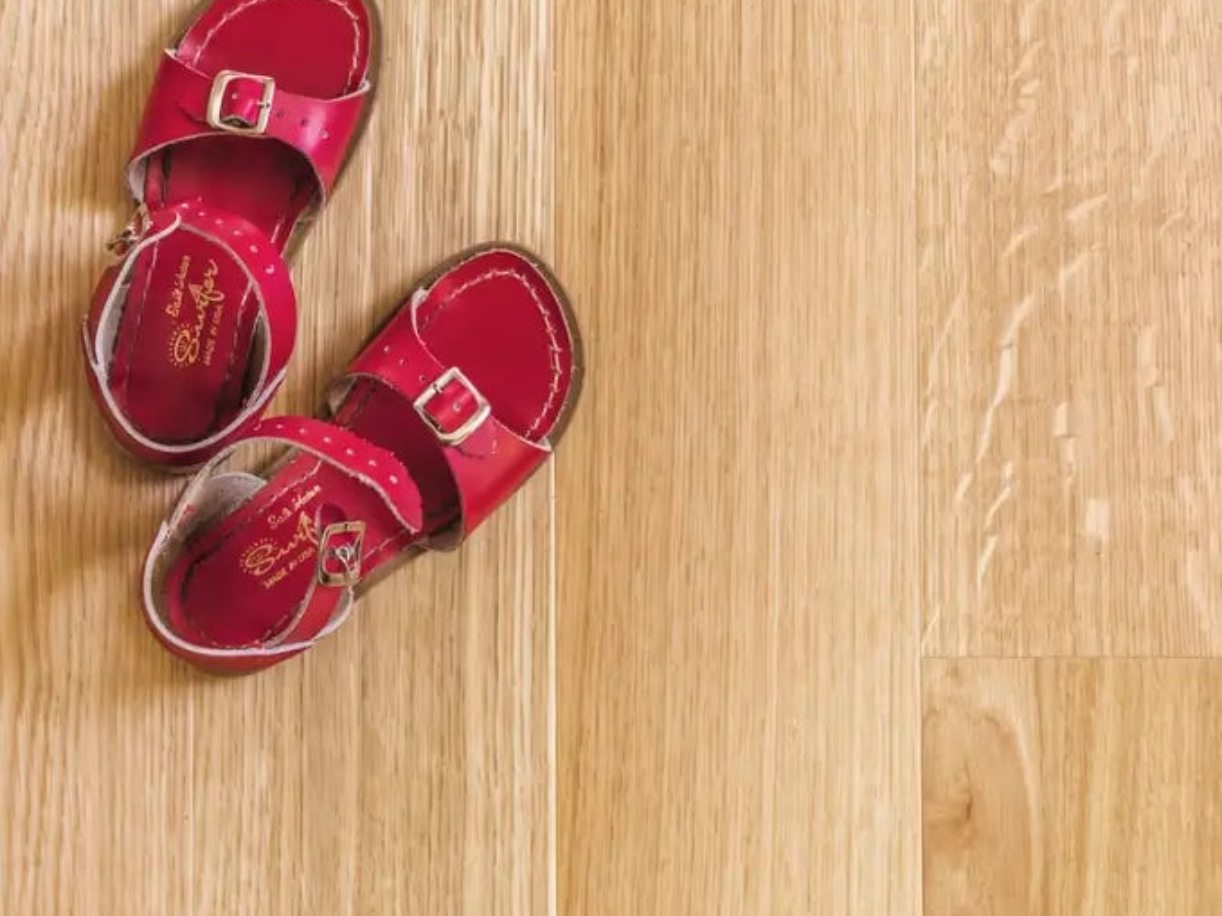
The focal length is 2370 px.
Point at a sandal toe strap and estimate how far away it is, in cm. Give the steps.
Location: (449, 420)
Opposite edges: (382, 330), (506, 499)
Size in pixels = sqrt((506 - 382)**2 + (499 - 330)**2) = 210 px
Real size ~ 7.0 cm
Distance = focal length * real size / size in pixels = 2370 * 7.0 / 210 = 79.0 cm
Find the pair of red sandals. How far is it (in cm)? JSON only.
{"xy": [238, 341], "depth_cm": 79.6}
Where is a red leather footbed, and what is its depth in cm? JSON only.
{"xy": [238, 186], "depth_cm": 81.1}
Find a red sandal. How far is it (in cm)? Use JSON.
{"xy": [225, 209], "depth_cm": 81.0}
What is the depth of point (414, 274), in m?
0.813
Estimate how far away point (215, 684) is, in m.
0.804
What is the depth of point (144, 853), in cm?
80.0
